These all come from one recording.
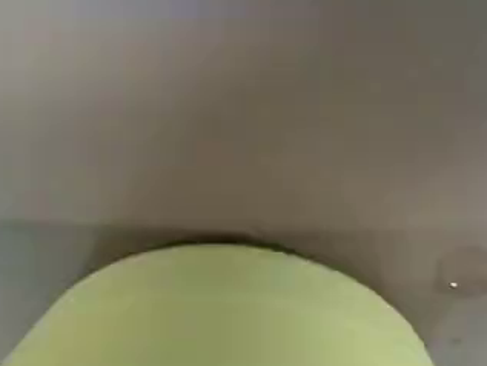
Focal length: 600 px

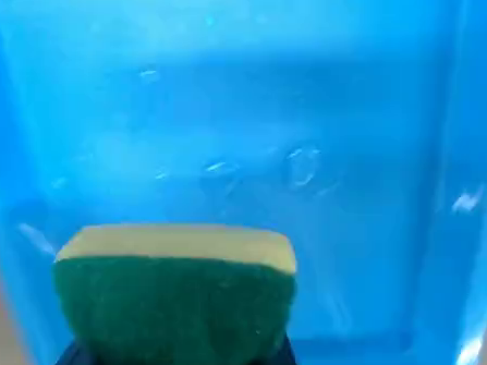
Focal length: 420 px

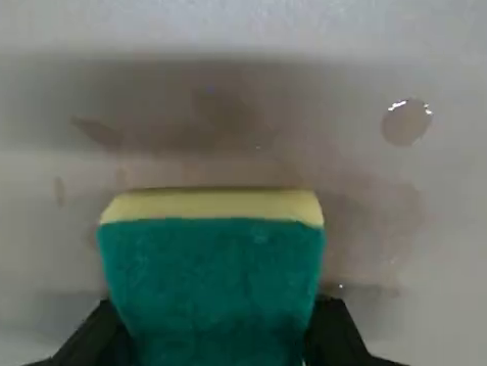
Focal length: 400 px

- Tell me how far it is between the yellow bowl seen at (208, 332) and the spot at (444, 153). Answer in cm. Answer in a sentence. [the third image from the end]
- The estimated distance from the spot at (444, 153) to the yellow bowl seen at (208, 332) is 5.3 cm.
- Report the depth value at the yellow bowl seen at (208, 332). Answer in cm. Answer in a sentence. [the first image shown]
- Along the camera's viewing axis, the yellow bowl seen at (208, 332) is 9.2 cm out.
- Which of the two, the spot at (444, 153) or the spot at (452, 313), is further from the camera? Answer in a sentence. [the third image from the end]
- Of the spot at (444, 153) and the spot at (452, 313), the more distant from the viewpoint is the spot at (452, 313).
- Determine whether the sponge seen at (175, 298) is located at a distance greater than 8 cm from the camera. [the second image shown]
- Yes.
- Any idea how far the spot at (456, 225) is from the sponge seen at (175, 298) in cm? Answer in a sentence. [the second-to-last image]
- A string stretched from the spot at (456, 225) to the sponge seen at (175, 298) would measure 17.7 cm.
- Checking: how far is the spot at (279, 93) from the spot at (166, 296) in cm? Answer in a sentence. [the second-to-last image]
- The segment joining the spot at (279, 93) and the spot at (166, 296) has a length of 13.2 cm.
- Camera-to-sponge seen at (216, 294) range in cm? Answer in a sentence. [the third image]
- The range from the camera to the sponge seen at (216, 294) is 11.6 cm.
